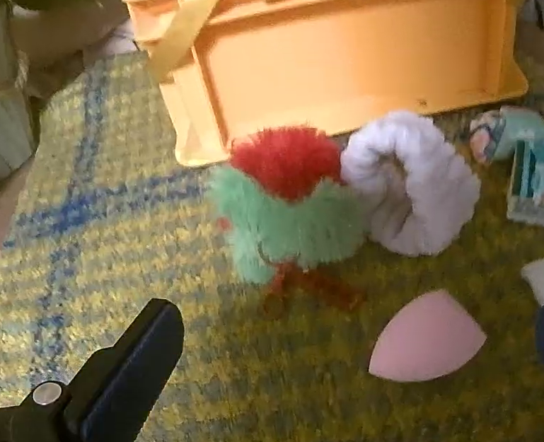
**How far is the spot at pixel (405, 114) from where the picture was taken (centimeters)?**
22.6 cm

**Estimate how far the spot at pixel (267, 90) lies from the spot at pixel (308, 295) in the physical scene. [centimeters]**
14.7 cm

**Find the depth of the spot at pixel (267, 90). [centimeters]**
29.4 cm

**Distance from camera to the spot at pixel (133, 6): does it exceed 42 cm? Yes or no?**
no

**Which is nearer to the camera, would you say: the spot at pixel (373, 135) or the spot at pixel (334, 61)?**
the spot at pixel (373, 135)

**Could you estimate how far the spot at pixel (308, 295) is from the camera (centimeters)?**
23.0 cm

